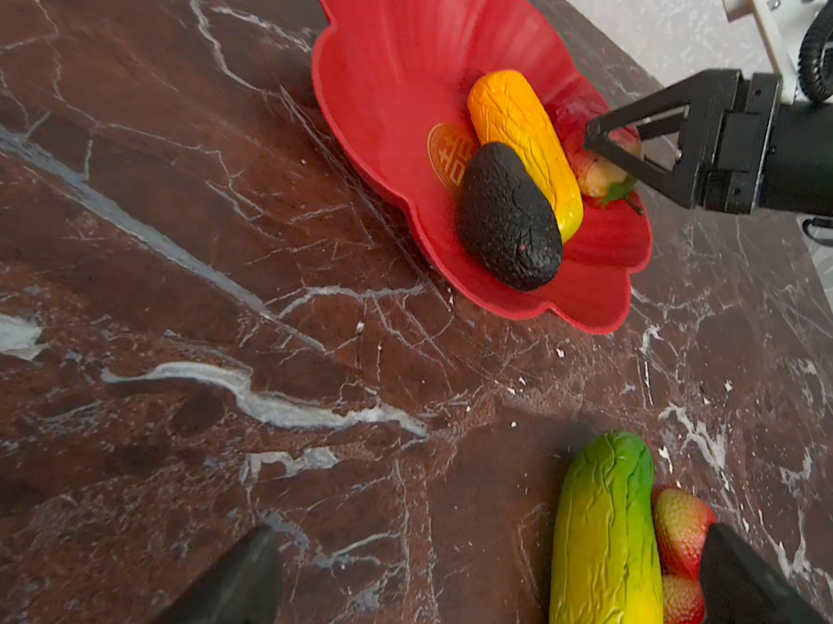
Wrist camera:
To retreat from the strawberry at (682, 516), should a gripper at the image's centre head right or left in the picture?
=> Left
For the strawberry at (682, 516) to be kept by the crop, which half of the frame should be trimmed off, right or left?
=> Left
